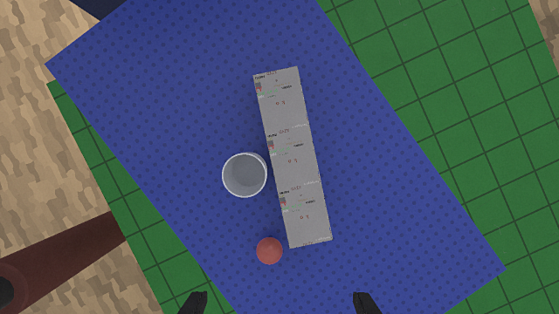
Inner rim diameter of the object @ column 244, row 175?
55mm.

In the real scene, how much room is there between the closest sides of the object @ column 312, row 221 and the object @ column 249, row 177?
8mm.

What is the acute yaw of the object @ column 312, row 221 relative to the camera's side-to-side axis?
78 deg.

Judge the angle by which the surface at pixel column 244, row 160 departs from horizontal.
1 deg.

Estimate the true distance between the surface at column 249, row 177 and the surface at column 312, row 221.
122mm.

